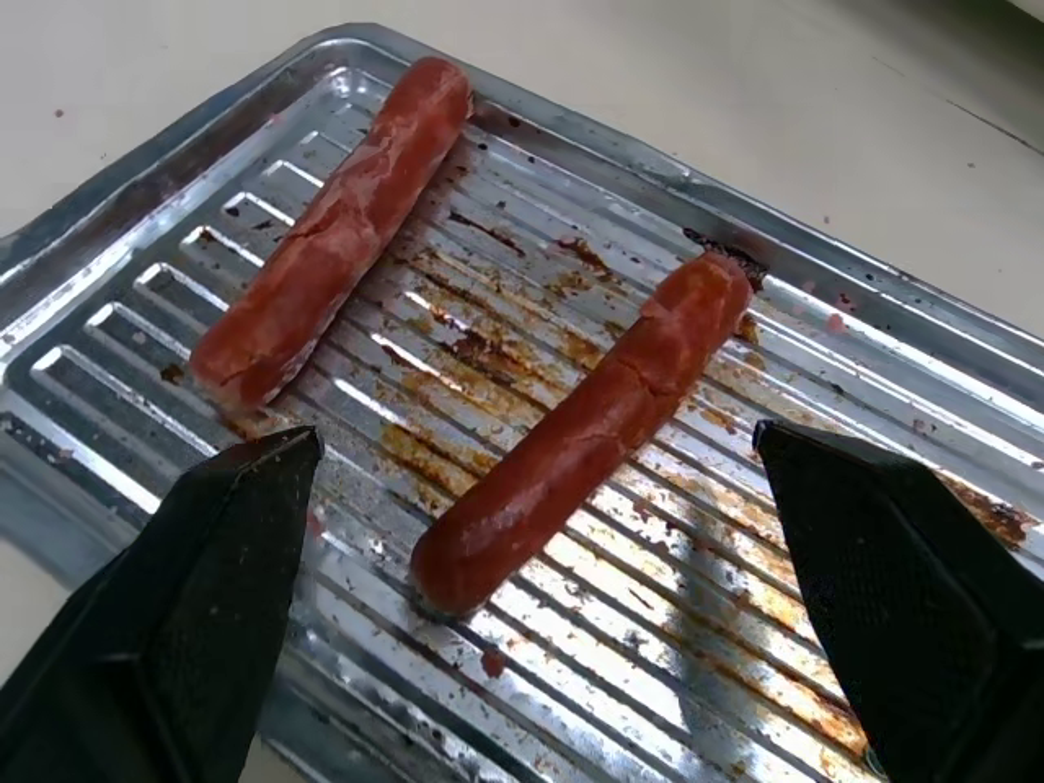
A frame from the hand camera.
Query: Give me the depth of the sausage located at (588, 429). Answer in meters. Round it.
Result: Roughly 0.11 meters from the viewpoint.
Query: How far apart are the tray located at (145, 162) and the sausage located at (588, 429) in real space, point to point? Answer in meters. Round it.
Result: About 0.12 meters apart.
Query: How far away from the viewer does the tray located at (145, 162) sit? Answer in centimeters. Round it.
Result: Around 14 centimeters.
